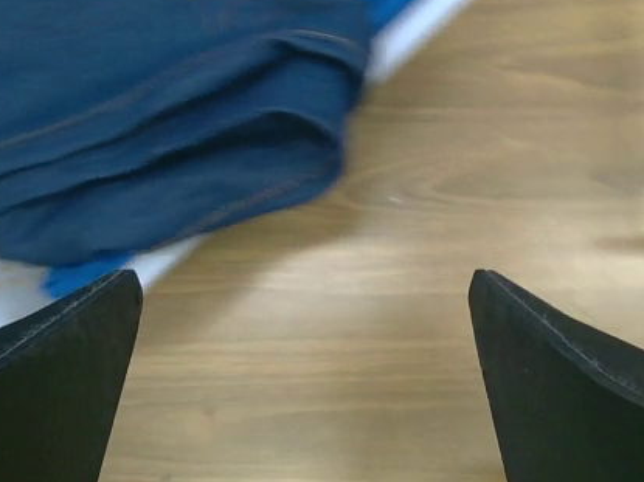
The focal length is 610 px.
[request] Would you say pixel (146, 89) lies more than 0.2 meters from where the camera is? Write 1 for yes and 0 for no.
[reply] 1
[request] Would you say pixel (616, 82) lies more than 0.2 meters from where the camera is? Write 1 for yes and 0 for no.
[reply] 1
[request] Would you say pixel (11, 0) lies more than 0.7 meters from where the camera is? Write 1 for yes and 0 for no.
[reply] 0
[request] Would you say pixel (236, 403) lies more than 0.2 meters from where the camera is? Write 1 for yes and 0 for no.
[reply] 1
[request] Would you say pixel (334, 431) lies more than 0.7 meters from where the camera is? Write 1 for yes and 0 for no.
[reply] 0
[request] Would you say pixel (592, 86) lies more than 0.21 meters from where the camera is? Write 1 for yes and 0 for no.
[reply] 1
